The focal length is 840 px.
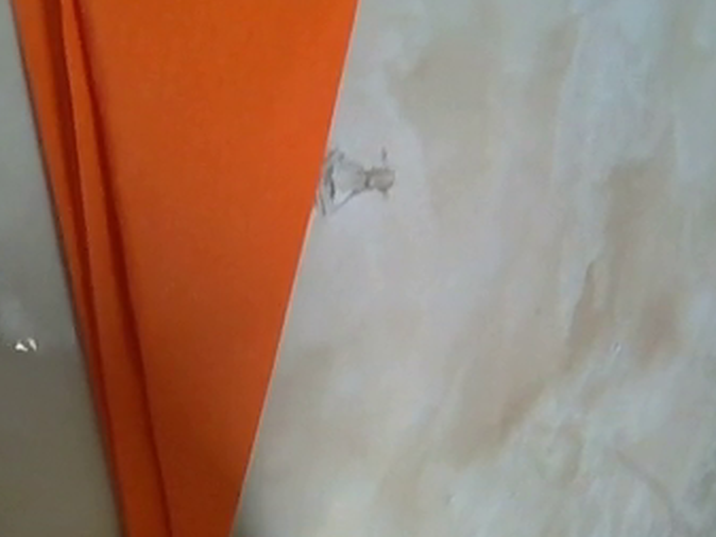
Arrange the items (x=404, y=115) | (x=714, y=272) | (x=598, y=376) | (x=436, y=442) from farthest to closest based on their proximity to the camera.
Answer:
(x=714, y=272) → (x=598, y=376) → (x=436, y=442) → (x=404, y=115)

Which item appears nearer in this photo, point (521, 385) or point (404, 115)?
point (404, 115)

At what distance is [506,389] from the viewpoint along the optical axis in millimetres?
136

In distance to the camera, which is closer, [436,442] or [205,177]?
[205,177]

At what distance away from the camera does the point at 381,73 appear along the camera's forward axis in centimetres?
9.4

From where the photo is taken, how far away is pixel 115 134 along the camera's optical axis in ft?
0.221

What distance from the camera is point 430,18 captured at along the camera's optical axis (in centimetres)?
9.9

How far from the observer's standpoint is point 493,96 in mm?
114

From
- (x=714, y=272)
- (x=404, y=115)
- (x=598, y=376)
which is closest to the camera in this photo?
(x=404, y=115)

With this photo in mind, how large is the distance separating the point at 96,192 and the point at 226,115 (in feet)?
0.049

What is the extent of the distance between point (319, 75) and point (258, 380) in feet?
0.105

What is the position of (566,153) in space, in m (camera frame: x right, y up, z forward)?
(0.032, 0.018, 0.134)

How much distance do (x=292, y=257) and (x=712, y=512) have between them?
22.9 cm

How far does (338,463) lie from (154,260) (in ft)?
0.141

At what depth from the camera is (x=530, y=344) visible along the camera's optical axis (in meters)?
0.139

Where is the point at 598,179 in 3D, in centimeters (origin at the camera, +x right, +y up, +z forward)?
(4.0, 1.5, 14.6)

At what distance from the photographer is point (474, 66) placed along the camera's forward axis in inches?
4.29

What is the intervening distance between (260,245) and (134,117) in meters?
0.020

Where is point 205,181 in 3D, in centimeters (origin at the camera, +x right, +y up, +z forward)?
(-1.4, 0.8, 7.6)

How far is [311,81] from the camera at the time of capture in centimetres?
8.4

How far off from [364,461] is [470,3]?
5.9 centimetres

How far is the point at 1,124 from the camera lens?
0.060m

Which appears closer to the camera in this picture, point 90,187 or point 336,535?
point 90,187
